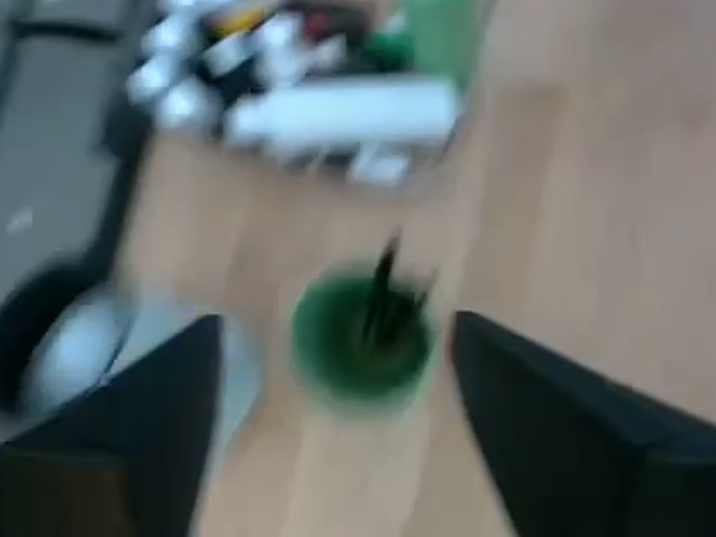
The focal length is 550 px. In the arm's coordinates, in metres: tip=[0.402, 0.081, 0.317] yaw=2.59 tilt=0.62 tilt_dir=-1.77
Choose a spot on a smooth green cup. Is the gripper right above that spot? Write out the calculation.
Smooth green cup: at (362, 338)
Going straight down, the gripper lands at: (395, 352)
Error right in the picture ≈ -0.021 m
Error up in the picture ≈ 0.009 m
Picture right, in the arm's axes = (cos(yaw), sin(yaw)) = (cos(2.59), sin(2.59)) = (-0.852, 0.524)
Picture up, in the arm's axes = (-sin(yaw), cos(yaw)) = (-0.524, -0.852)
Move = error right × picture right + error up × picture up = -0.021 × (-0.852, 0.524) + 0.009 × (-0.524, -0.852) = (0.013, -0.019) m
Target = tip + move = (0.402, 0.081) + (0.013, -0.019) = (0.415, 0.062) m
Length of the move = √(0.013² + (-0.019)²) = 0.023 m
Lined up (within 0.02 m)? 0.023 ≥ 0.02, so no
